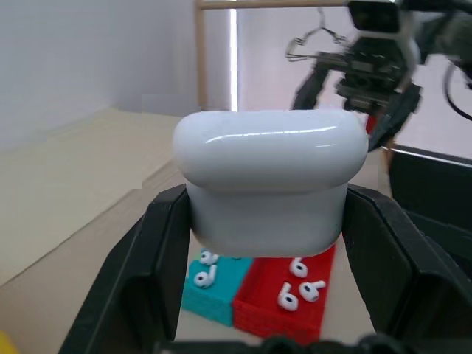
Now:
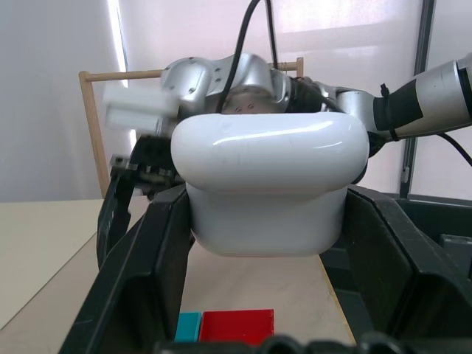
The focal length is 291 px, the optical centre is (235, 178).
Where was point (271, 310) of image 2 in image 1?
hidden
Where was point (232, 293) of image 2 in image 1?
hidden
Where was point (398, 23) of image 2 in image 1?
out of view
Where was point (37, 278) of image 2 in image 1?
[155, 165]
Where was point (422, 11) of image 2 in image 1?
out of view
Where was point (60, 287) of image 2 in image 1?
[171, 174]
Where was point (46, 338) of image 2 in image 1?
hidden
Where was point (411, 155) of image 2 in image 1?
out of view
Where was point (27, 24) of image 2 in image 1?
out of view
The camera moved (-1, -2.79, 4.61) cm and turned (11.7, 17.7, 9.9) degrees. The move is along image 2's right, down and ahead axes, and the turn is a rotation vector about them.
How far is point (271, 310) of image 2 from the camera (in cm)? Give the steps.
Match in image 1: hidden, so can't triangulate
Depth ≈ 28.3 cm
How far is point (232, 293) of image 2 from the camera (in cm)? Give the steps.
Match in image 1: hidden, so can't triangulate
Depth ≈ 35.4 cm
